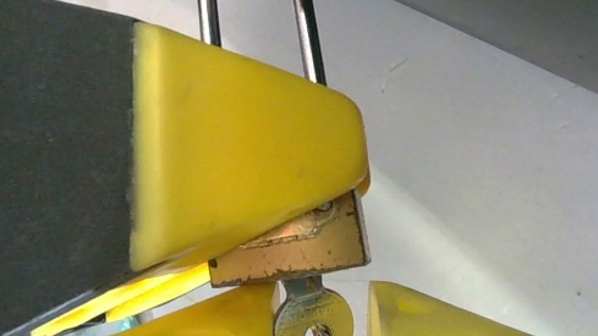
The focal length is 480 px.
Which direction and how far sideways to align the fingertips with the brass padlock seen at 295,251?
=> Left: 0.006 m.
Up or down, going by the wrist camera, to point the end effector at the brass padlock seen at 295,251?
=> Up.
Sideways distance, fingertips to the silvery key seen at 310,318?
=> Left: 0.003 m.
